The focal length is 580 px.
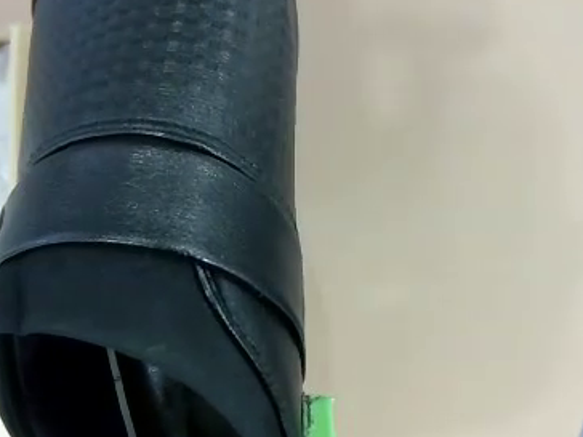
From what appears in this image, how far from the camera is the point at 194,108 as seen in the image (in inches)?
4.72

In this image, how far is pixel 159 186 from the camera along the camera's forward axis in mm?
109

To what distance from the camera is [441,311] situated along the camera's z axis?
37.0cm

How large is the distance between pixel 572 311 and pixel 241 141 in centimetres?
32.8

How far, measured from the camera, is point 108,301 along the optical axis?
96 mm

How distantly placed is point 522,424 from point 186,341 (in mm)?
368

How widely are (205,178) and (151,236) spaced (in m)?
0.02

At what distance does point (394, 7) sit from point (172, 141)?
26.1 cm

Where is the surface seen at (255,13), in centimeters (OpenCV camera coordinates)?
(-0.8, -5.1, 13.8)

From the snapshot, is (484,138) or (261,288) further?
(484,138)

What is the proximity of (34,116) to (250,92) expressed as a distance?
5.0 cm

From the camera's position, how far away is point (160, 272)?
0.331 feet

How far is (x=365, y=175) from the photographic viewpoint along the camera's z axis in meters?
0.35

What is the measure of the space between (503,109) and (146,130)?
287mm

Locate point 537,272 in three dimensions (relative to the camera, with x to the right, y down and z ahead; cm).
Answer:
(16.4, 3.4, 36.4)

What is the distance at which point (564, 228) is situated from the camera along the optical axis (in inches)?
14.08

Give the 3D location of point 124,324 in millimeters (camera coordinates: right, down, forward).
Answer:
(-28, 18, 94)

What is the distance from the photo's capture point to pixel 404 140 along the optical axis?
1.148 feet

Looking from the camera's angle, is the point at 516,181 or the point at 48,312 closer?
the point at 48,312

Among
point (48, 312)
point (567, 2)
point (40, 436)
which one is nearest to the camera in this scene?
point (48, 312)

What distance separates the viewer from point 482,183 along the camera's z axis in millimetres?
354

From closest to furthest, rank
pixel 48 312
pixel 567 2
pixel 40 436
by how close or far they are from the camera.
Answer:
pixel 48 312, pixel 40 436, pixel 567 2
